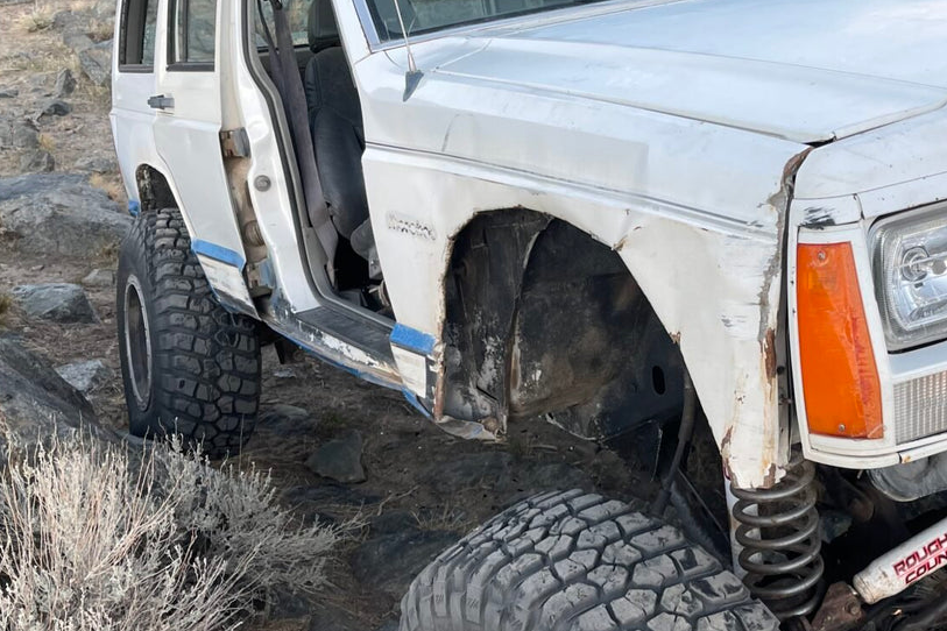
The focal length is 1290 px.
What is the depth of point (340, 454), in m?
5.05
